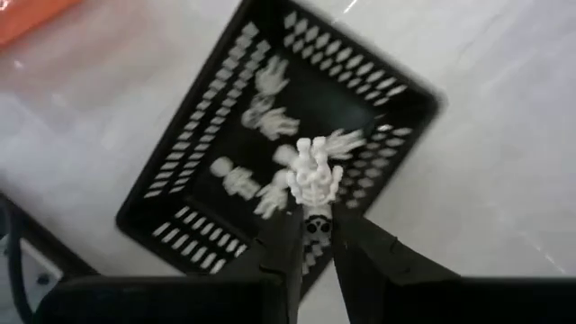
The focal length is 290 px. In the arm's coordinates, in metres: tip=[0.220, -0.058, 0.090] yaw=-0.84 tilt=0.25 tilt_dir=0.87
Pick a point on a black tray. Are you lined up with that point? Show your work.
Black tray: pixel (269, 154)
Spot straight below the gripper: (317, 215)
Offset right in the image ≈ -0.028 m
Offset up in the image ≈ 0.017 m
Image right, in the arm's axes = (cos(yaw), sin(yaw)) = (cos(-0.84), sin(-0.84)) = (0.667, -0.745)
Image up, in the arm's axes = (-sin(yaw), cos(yaw)) = (0.745, 0.667)
Move = offset right · image right + offset up · image up = -0.028 · (0.667, -0.745) + 0.017 · (0.745, 0.667) = (-0.006, 0.032) m
New position = tip + move = (0.220, -0.058) + (-0.006, 0.032) = (0.214, -0.026) m
Length of the move = √((-0.006)² + 0.032²) = 0.033 m
Lined up (within 0.02 m)? 0.033 ≥ 0.02, so no
